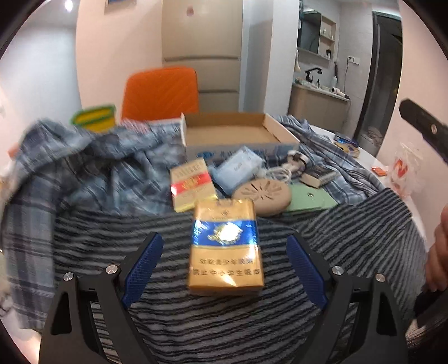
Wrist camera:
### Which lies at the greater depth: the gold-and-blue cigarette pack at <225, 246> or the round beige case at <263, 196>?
the round beige case

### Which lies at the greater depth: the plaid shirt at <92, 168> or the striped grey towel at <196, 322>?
the plaid shirt

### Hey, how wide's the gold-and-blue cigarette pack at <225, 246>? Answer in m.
around 0.045 m

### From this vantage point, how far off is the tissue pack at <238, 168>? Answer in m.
around 0.255 m

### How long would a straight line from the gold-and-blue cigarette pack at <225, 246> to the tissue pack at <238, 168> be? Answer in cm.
around 16.0 cm

